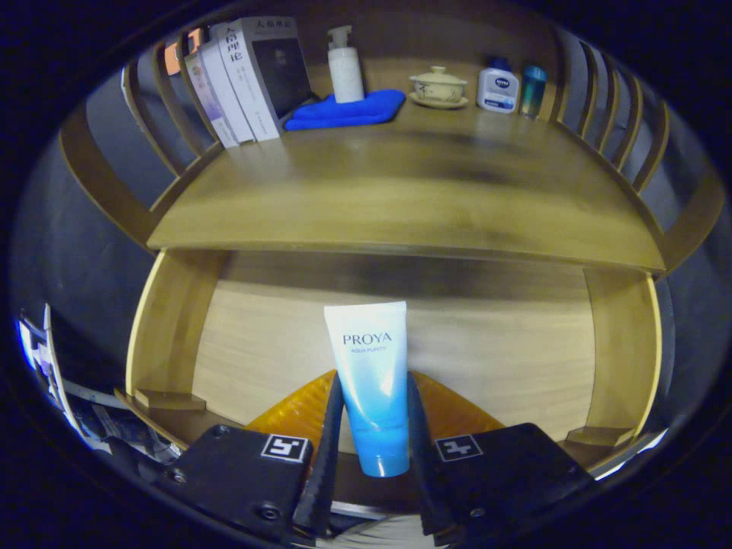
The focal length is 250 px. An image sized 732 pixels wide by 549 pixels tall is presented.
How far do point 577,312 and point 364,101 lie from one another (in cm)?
43.3

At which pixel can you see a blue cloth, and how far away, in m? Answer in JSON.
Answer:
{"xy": [345, 110], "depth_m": 0.238}

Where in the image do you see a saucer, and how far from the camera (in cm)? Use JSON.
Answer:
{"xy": [440, 104], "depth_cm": 24.5}

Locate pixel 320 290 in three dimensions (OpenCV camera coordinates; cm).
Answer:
(-5.1, 2.0, 27.1)

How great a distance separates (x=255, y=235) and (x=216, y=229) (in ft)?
0.155

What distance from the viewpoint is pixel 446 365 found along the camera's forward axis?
0.216 metres

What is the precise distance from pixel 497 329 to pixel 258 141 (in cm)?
39.6

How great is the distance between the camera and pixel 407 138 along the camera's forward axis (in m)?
0.211

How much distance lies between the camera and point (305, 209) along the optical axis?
0.167 m

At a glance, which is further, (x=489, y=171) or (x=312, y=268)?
(x=312, y=268)

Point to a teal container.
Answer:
(533, 90)

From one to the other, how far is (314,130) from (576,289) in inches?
15.88

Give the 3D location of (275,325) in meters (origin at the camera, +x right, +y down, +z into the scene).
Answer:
(-0.101, 0.065, 0.254)

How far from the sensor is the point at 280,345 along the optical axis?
0.243 metres

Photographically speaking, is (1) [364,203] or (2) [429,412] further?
(1) [364,203]

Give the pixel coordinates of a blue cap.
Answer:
(501, 64)

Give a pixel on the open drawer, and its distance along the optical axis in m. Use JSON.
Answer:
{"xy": [172, 327], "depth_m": 0.207}

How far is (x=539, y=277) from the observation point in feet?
0.803

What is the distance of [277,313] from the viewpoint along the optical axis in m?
0.261

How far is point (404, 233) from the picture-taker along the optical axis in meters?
0.144

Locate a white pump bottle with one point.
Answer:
(346,72)

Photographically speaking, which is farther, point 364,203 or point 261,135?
point 261,135

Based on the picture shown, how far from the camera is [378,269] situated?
0.905 ft
